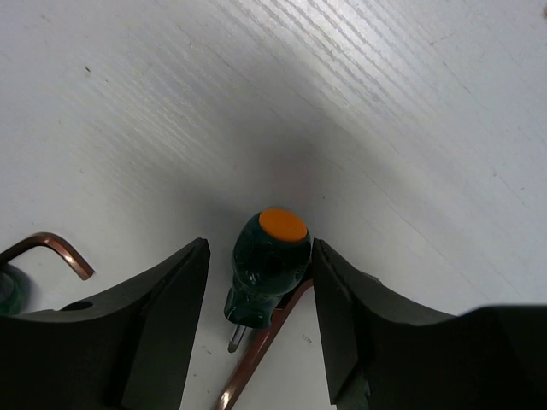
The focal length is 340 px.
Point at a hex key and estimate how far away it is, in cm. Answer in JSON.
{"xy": [48, 239], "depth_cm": 17.4}
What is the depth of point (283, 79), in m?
0.14
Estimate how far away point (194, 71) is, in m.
0.14
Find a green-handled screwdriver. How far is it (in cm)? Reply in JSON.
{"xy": [272, 249], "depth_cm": 13.9}
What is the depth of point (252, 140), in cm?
15.2
